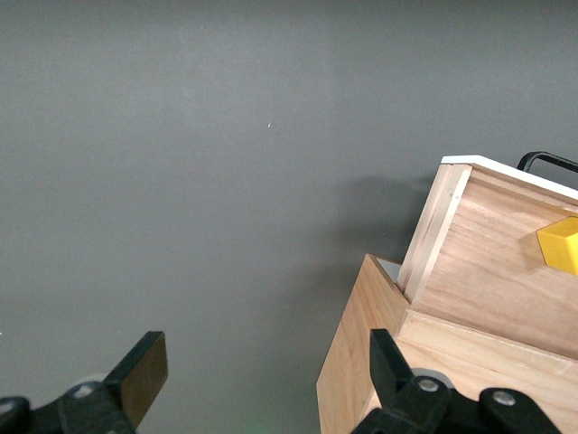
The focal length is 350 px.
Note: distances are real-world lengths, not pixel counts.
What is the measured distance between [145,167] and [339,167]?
11.77 inches

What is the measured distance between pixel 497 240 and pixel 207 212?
411 mm

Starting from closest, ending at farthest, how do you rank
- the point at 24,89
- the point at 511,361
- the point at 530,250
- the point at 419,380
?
the point at 419,380, the point at 511,361, the point at 530,250, the point at 24,89

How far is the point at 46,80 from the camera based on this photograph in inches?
20.14

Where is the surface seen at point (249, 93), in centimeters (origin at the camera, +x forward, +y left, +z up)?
(51.5, 6.2, 18.7)

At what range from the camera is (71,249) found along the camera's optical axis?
1.877 feet

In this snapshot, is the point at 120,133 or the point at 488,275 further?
the point at 120,133

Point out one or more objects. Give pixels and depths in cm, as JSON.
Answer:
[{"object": "cabinet", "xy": [361, 362], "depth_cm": 45.2}, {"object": "block", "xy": [561, 245], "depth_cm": 39.9}]

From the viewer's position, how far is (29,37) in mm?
499

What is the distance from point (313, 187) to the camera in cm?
54.6

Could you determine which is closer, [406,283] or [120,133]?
[406,283]

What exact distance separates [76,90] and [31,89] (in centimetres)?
6.7

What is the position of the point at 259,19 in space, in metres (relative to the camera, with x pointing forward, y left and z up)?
(0.492, 0.045, 0.285)

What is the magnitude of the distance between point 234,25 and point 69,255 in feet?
1.466

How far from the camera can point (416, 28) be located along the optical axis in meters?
0.493

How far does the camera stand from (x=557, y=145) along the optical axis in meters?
0.529

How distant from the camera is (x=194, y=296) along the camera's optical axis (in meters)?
0.590

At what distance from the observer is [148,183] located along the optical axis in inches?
21.48
